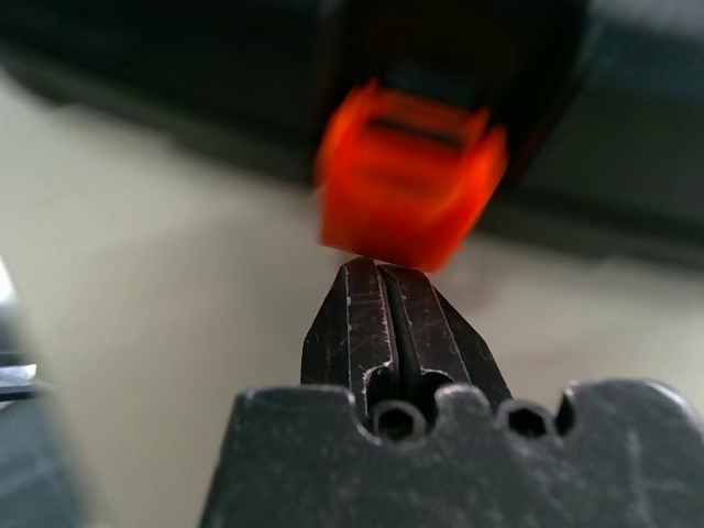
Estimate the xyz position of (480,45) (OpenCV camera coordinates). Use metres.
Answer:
(0.021, -0.035, 0.070)

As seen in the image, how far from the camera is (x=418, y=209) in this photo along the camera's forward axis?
2.99 inches

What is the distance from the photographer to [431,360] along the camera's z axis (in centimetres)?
6.2

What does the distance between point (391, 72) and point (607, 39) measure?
0.033 m

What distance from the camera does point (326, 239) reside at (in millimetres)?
87

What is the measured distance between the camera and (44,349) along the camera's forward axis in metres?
0.098

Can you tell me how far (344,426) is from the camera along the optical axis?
0.052m

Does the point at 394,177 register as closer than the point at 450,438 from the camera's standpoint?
No

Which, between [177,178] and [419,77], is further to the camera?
[177,178]

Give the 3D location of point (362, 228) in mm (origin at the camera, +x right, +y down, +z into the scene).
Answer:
(2, -6, 81)

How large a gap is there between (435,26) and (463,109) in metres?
0.014

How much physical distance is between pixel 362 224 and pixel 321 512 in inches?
1.91

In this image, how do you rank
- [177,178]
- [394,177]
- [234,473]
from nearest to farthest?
[234,473], [394,177], [177,178]

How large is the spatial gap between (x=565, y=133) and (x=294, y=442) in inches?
2.59

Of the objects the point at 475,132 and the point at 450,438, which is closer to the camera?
the point at 450,438

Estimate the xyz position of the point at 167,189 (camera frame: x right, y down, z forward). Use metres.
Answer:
(-0.046, -0.018, 0.110)

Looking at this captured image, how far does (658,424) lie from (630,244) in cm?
5.8

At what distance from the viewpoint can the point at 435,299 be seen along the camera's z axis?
77mm

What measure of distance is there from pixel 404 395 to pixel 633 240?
0.220 ft

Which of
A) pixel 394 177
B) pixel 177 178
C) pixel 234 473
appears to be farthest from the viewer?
pixel 177 178

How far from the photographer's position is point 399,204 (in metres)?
0.075

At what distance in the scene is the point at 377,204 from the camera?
75mm

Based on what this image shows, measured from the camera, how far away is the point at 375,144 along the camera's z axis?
0.074m
